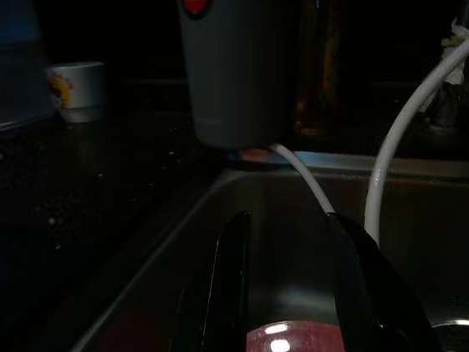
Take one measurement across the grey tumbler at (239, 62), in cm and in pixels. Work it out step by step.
Real span ~ 12.4 cm
Opposite edges: (186, 62), (294, 62)
Span in the image = 294 - 186 = 108 px
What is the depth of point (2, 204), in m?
0.273
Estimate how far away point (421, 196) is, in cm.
38.3
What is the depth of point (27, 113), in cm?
48.6
